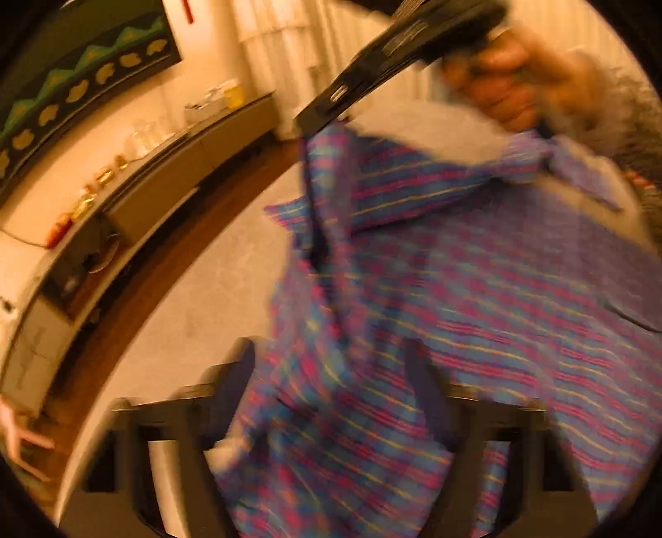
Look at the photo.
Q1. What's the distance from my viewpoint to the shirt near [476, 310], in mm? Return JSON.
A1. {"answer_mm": 168}

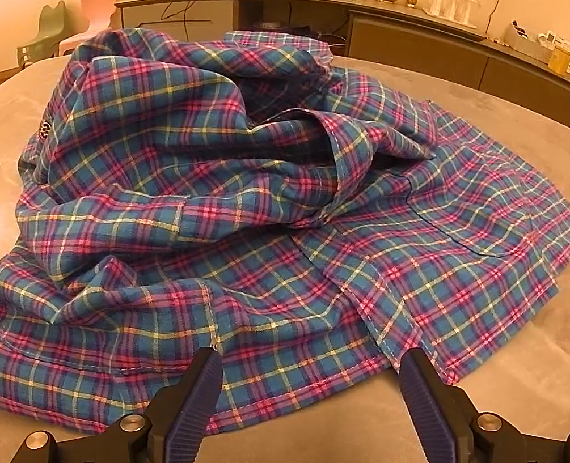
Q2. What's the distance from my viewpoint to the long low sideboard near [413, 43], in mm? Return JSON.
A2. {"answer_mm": 1199}

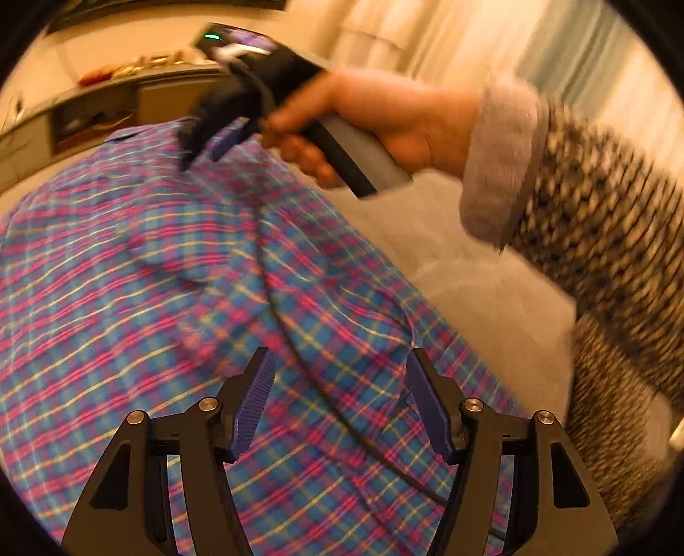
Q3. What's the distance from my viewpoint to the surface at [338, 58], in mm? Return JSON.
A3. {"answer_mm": 1342}

